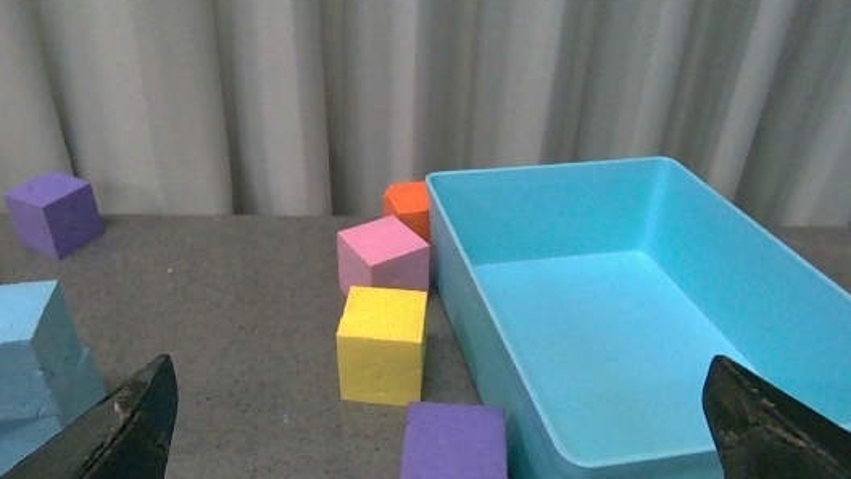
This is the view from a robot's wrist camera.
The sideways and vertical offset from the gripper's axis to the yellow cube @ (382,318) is 0.1 inches left and 8.0 inches down.
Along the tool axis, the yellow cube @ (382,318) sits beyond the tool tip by 10.8 inches.
